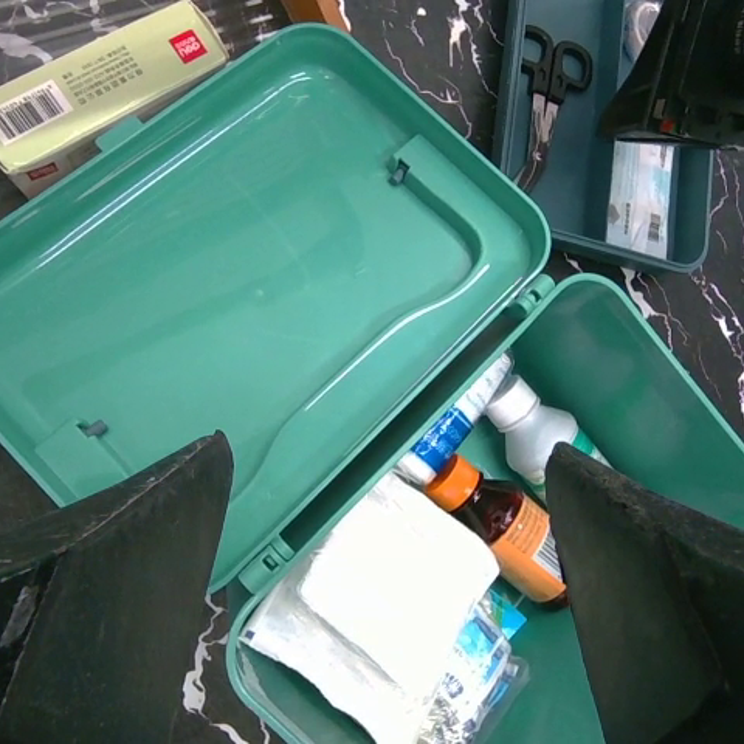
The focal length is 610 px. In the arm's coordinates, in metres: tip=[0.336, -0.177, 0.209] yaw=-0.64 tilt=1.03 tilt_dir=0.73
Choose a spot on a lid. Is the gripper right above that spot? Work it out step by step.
Lid: pixel (273, 256)
Going straight down, the gripper lands at: (311, 453)
Offset right in the image ≈ -0.014 m
Offset up in the image ≈ 0.083 m
Image right, in the arm's axes = (cos(yaw), sin(yaw)) = (cos(-0.64), sin(-0.64)) = (0.802, -0.597)
Image up, in the arm's axes = (-sin(yaw), cos(yaw)) = (0.597, 0.802)
Move = offset right × image right + offset up × image up = -0.014 × (0.802, -0.597) + 0.083 × (0.597, 0.802) = (0.038, 0.075) m
New position = tip + move = (0.336, -0.177) + (0.038, 0.075) = (0.374, -0.102) m
Distance to move = √(0.038² + 0.075²) = 0.084 m
Lined up (within 0.02 m)? 0.084 ≥ 0.02, so no
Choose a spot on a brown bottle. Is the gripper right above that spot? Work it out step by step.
Brown bottle: pixel (493, 510)
Going straight down, the gripper lands at: (311, 453)
Offset right in the image ≈ 0.110 m
Offset up in the image ≈ -0.029 m
Image right, in the arm's axes = (cos(yaw), sin(yaw)) = (cos(-0.64), sin(-0.64)) = (0.802, -0.597)
Image up, in the arm's axes = (-sin(yaw), cos(yaw)) = (0.597, 0.802)
Move = offset right × image right + offset up × image up = 0.110 × (0.802, -0.597) + (-0.029) × (0.597, 0.802) = (0.071, -0.089) m
New position = tip + move = (0.336, -0.177) + (0.071, -0.089) = (0.407, -0.266) m
Distance to move = √(0.071² + (-0.089)²) = 0.114 m
Lined up (within 0.02 m)? 0.114 ≥ 0.02, so no
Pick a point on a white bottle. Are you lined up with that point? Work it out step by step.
White bottle: pixel (535, 427)
Going straight down, the gripper lands at: (311, 453)
Offset right in the image ≈ 0.137 m
Offset up in the image ≈ 0.016 m
Image right, in the arm's axes = (cos(yaw), sin(yaw)) = (cos(-0.64), sin(-0.64)) = (0.802, -0.597)
Image up, in the arm's axes = (-sin(yaw), cos(yaw)) = (0.597, 0.802)
Move = offset right × image right + offset up × image up = 0.137 × (0.802, -0.597) + 0.016 × (0.597, 0.802) = (0.119, -0.069) m
New position = tip + move = (0.336, -0.177) + (0.119, -0.069) = (0.455, -0.246) m
Distance to move = √(0.119² + (-0.069)²) = 0.138 m
Lined up (within 0.02 m)? 0.138 ≥ 0.02, so no
